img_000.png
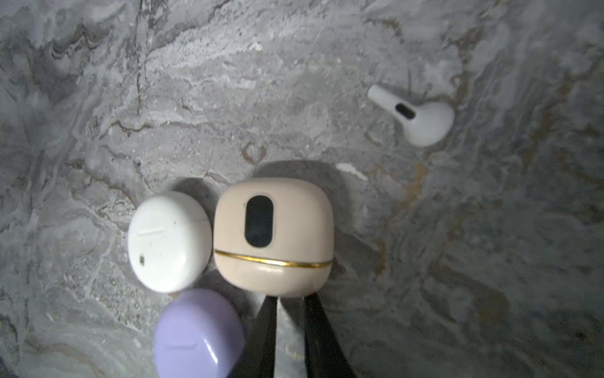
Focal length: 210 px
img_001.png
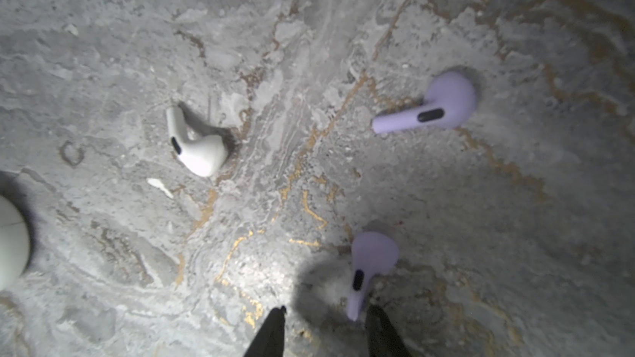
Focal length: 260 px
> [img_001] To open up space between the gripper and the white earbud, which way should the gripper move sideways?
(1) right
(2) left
(1)
